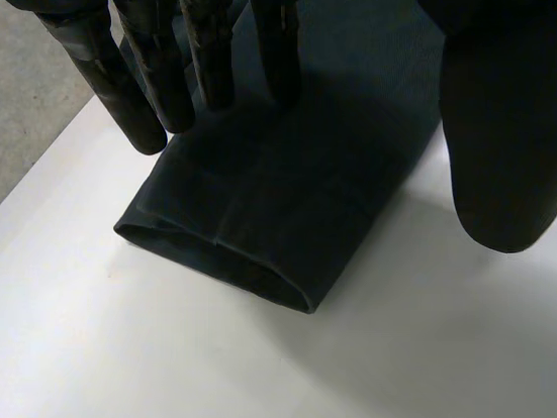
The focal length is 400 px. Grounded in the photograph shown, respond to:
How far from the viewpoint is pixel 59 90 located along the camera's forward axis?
1.751ft

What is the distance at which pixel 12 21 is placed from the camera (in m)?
0.485

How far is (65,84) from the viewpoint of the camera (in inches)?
21.13

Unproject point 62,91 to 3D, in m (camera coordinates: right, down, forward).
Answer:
(-0.292, -0.159, 0.537)

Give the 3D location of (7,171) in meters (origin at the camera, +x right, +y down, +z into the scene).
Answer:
(-0.354, -0.050, 0.518)

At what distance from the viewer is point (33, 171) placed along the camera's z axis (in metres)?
0.509

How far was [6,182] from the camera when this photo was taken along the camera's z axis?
1.707 ft

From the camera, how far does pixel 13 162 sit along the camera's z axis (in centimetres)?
52.1

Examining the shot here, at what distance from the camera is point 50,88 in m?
0.527

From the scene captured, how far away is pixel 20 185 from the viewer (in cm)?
50.1

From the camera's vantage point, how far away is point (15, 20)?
486mm

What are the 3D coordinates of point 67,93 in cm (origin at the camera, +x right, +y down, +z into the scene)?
(-28.7, -15.7, 54.1)
